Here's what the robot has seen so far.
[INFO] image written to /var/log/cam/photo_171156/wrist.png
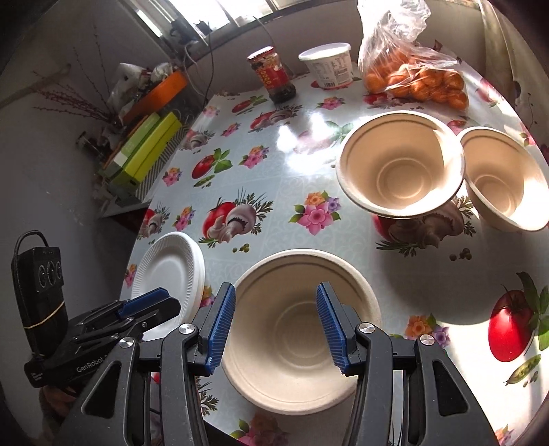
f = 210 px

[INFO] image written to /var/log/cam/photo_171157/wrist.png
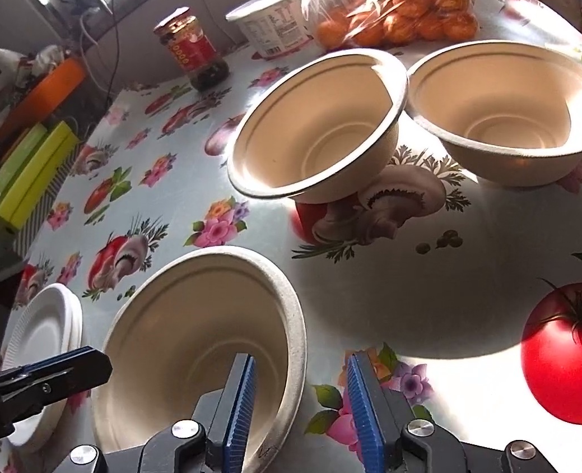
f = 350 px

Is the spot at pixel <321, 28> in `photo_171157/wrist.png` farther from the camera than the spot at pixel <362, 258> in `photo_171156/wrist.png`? Yes.
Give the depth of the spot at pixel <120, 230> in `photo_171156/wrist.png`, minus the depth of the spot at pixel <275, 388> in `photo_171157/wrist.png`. 0.829 m.
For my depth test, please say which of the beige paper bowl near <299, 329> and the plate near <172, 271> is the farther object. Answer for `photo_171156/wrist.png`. The plate.
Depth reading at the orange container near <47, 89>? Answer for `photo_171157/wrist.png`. 0.596 m.
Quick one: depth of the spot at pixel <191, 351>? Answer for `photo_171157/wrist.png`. 0.182 m.
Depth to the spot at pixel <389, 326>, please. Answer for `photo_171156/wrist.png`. 0.146 m.
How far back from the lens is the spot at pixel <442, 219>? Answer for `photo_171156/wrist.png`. 0.161 m.
